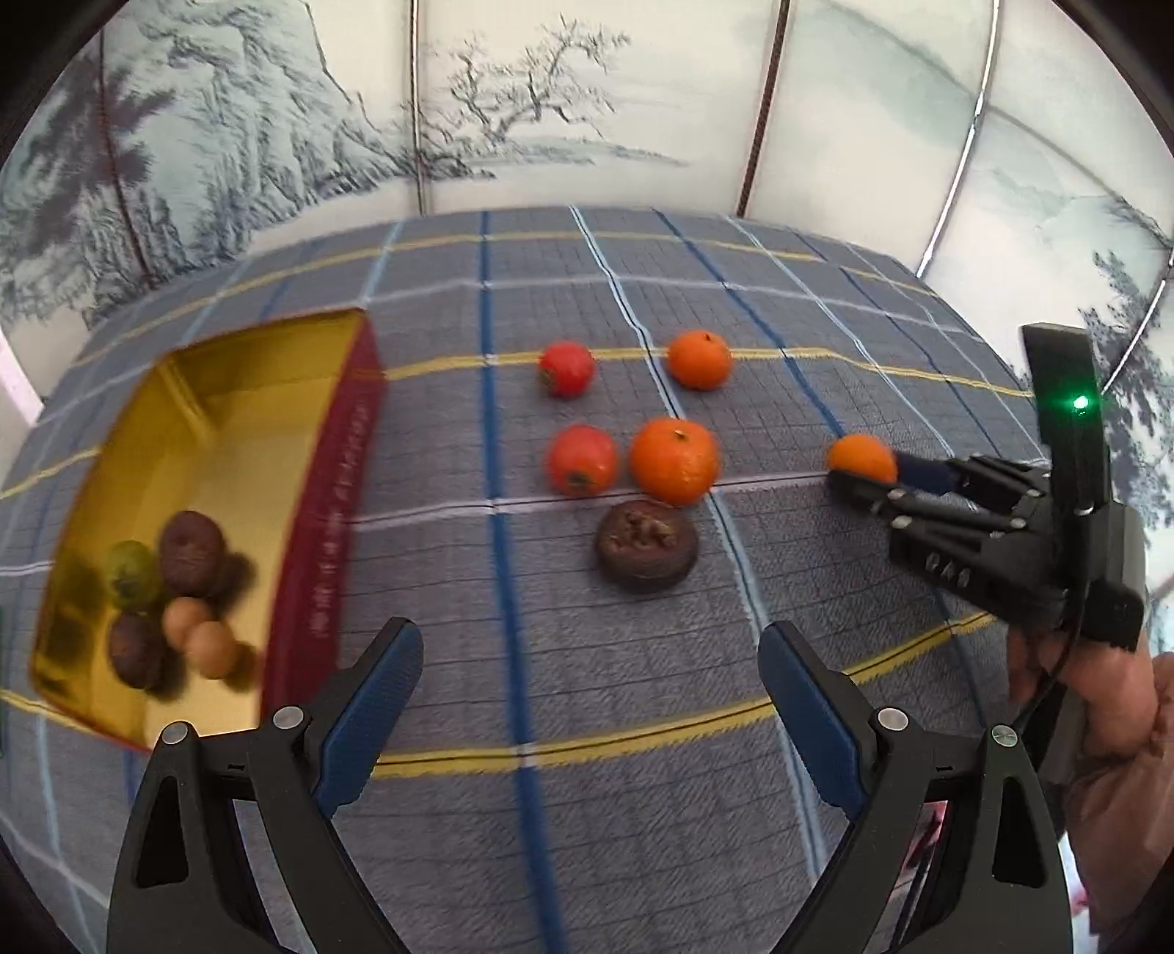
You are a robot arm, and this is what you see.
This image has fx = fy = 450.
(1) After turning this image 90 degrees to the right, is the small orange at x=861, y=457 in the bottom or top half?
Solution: Bottom
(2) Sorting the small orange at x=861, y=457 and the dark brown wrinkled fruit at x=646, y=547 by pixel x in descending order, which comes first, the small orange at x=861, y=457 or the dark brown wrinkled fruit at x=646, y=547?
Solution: The small orange
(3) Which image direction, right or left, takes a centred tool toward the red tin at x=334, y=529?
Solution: Left
